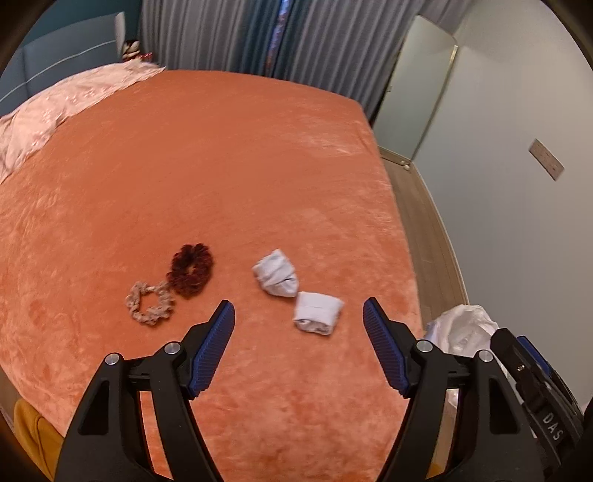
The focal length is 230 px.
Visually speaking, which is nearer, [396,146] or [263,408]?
[263,408]

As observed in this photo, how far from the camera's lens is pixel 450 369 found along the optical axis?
6.2cm

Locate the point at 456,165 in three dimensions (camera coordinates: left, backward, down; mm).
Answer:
(-1141, -1278, -544)

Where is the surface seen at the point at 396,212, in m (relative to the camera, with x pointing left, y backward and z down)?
(-0.268, -0.575, -0.078)

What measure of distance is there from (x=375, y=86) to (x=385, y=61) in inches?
10.26

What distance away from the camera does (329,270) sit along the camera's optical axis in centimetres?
39.6

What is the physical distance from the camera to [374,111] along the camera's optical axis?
65.64 inches

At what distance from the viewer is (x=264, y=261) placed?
32.0cm

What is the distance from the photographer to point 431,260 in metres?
1.219

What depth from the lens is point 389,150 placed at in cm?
193.0

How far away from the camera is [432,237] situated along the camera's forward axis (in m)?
1.360

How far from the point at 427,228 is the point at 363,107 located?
3.699ft

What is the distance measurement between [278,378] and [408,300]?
0.283m

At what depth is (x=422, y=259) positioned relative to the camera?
3.950 ft

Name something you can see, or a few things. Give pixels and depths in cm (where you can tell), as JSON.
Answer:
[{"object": "white bag", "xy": [460, 326], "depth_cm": 41.4}, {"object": "dark red scrunchie", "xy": [191, 271], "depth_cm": 32.4}, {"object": "beige scrunchie", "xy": [150, 302], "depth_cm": 28.2}, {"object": "pink duvet", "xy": [56, 108]}]

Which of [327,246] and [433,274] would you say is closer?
[327,246]

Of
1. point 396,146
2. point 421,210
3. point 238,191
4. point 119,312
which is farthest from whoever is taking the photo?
point 396,146

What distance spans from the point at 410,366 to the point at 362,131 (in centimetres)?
99.0
